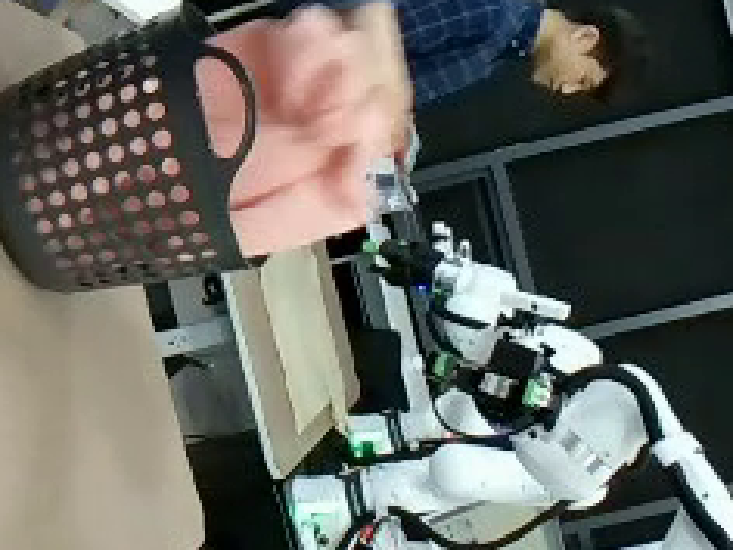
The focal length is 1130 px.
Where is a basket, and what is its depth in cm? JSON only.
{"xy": [110, 178], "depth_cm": 86.0}
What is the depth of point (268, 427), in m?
2.096
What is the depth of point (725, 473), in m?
4.971
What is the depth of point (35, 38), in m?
1.063
